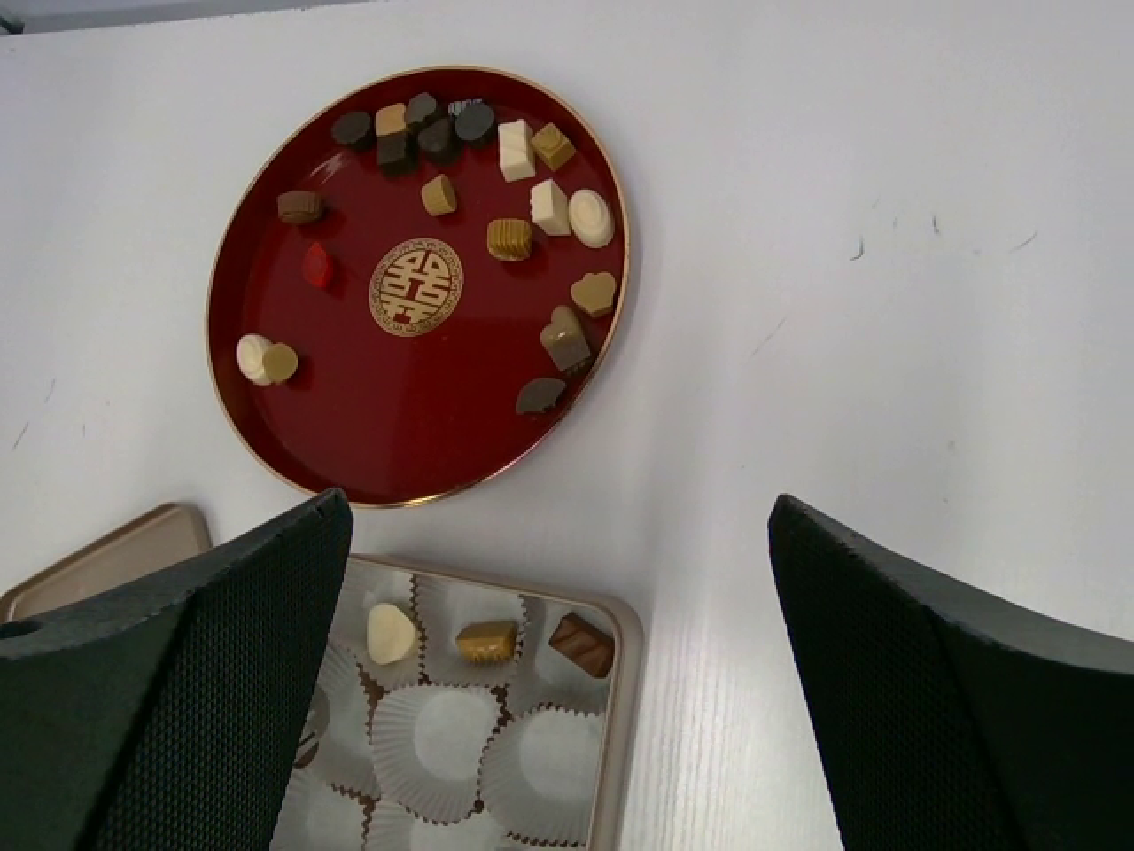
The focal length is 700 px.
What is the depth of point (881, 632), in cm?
9.7
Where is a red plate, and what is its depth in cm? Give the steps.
Pixel: (392, 417)
Endpoints: (286, 477), (548, 94)
Apparent size = √((548 − 286)² + (477 − 94)²) = 464 px
Actual size ≈ 29.7 cm
Distance = focal length × actual size / apparent size = 700 × 29.7 / 464 = 44.8 cm
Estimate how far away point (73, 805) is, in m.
0.069
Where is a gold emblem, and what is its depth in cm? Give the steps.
Pixel: (419, 275)
Endpoints: (378, 324), (452, 250)
Apparent size = √((452 − 378)² + (324 − 250)²) = 105 px
Actual size ≈ 7.0 cm
Distance = focal length × actual size / apparent size = 700 × 7.0 / 105 = 46.7 cm
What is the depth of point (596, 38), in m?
0.473
